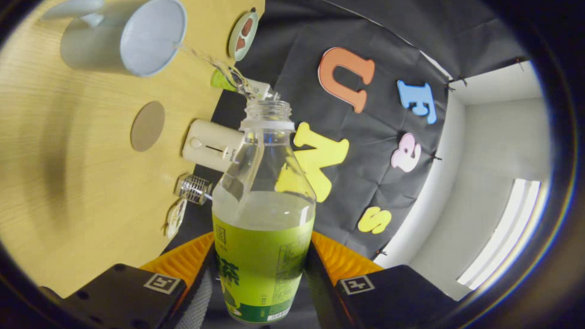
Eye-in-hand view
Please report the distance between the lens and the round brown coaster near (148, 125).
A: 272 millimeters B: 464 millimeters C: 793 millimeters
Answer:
A
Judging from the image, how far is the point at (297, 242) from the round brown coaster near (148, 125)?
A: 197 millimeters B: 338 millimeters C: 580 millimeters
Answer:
B
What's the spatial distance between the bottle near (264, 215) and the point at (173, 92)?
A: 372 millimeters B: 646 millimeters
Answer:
A
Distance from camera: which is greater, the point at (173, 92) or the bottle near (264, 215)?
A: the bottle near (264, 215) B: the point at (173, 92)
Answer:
B
